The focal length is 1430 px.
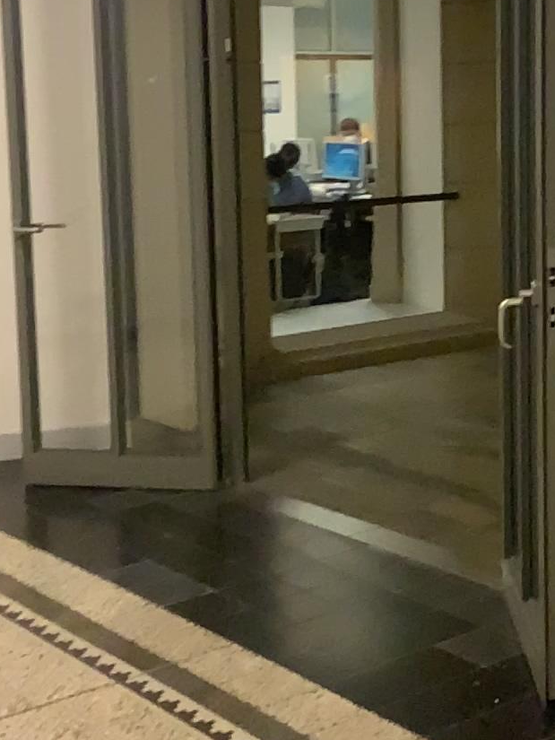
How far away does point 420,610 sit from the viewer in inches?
168

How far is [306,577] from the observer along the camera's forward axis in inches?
182

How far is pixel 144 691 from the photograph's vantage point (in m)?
3.82

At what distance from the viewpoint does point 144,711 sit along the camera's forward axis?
3.70 m
